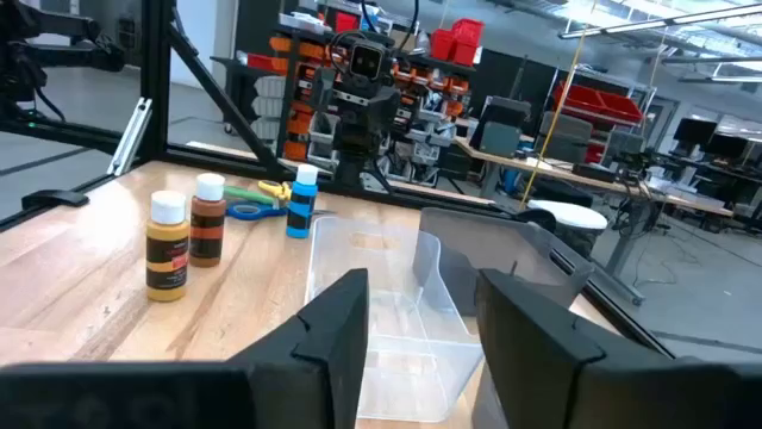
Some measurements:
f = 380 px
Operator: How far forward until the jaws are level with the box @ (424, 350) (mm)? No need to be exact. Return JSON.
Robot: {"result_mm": 114}
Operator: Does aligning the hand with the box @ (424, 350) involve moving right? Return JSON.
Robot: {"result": true}
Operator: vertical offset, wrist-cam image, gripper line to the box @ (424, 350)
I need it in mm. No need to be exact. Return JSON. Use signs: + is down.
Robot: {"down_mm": 120}
